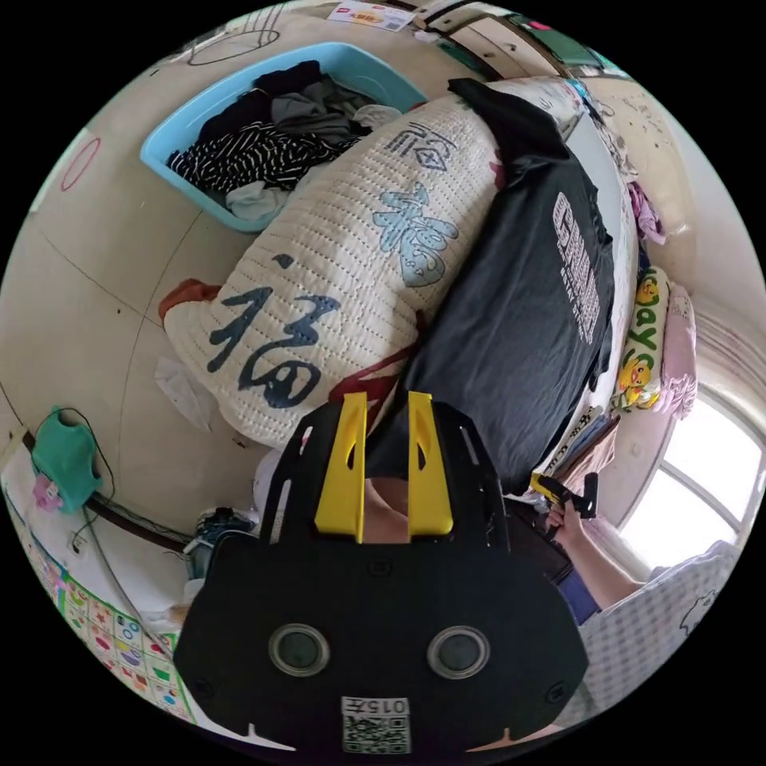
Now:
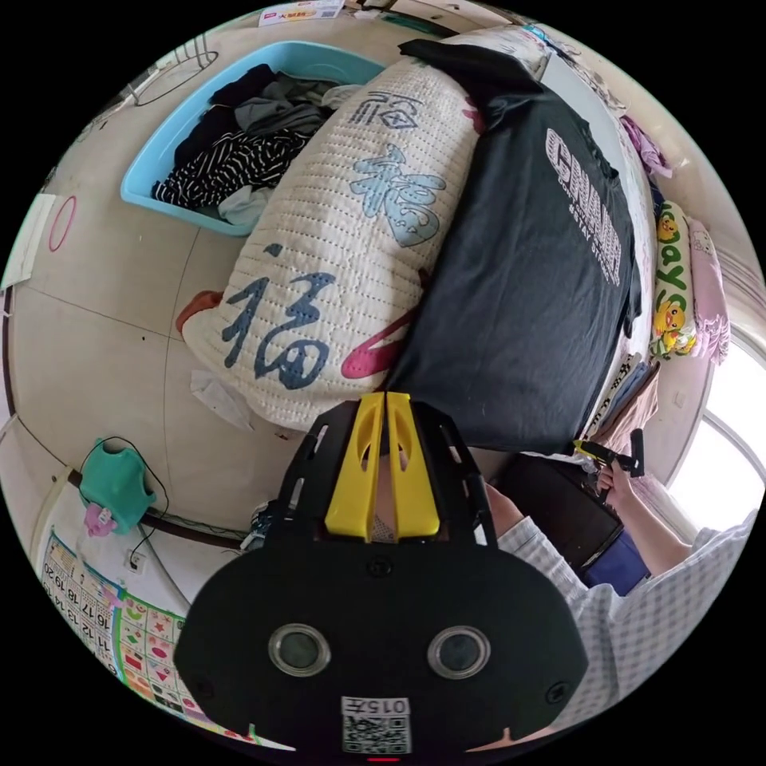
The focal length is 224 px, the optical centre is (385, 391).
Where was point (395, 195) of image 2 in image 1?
[412, 235]
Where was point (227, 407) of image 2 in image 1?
[188, 403]
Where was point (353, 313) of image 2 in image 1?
[350, 344]
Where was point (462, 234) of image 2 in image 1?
[465, 286]
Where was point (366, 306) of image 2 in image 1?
[364, 338]
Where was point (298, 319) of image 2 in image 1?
[296, 339]
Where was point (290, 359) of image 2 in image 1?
[279, 377]
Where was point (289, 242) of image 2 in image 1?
[301, 257]
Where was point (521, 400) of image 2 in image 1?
[487, 444]
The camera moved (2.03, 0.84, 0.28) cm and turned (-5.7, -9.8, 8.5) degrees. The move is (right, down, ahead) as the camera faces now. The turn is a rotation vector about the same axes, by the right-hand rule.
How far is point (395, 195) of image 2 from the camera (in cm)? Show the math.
Match in image 1: (412, 235)
Lens distortion: too large to triangulate
Depth ≈ 14.3 cm
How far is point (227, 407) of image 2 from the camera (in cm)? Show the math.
Match in image 1: (188, 403)
Lens distortion: too large to triangulate
Depth ≈ 64.5 cm
